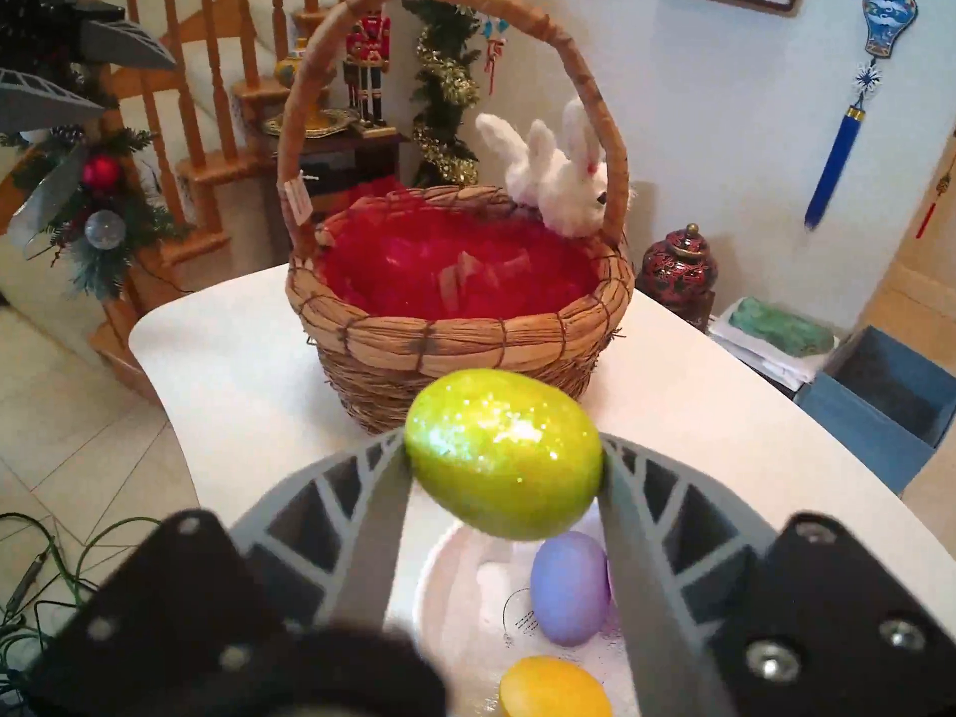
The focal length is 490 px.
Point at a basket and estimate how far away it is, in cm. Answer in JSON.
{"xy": [378, 361], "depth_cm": 26.1}
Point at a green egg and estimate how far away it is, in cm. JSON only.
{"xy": [503, 448], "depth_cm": 9.3}
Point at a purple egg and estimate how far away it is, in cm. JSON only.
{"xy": [570, 565], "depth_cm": 23.2}
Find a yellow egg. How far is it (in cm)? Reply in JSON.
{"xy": [557, 707], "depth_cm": 18.1}
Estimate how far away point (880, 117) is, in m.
1.072
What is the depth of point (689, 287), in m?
1.343
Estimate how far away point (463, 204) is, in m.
0.425
